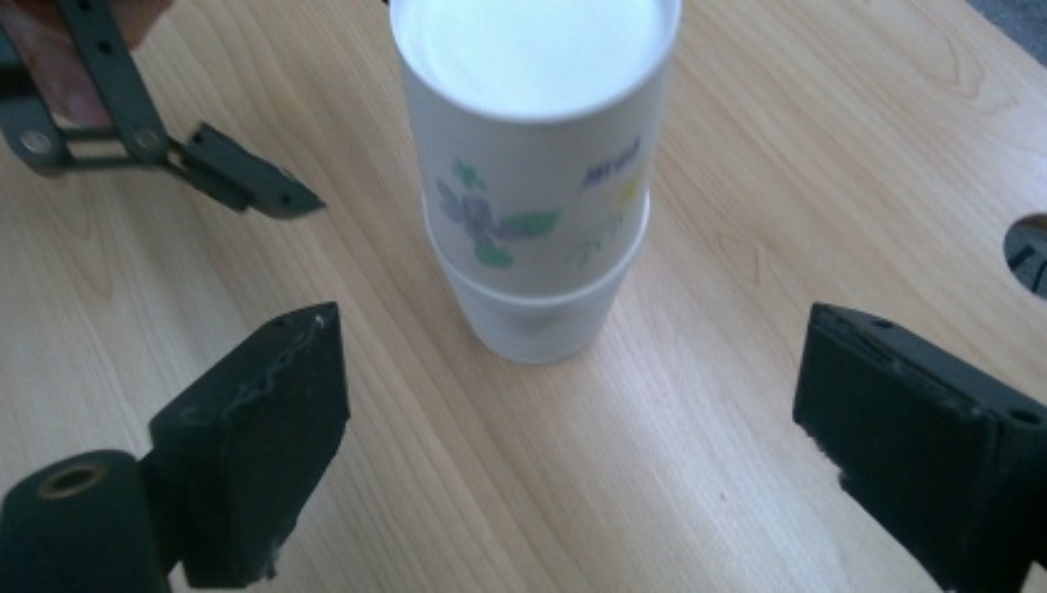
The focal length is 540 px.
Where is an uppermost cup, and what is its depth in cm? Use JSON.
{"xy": [586, 60], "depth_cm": 10.8}
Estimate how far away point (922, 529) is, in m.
0.07
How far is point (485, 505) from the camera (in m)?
0.24
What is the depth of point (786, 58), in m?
0.31
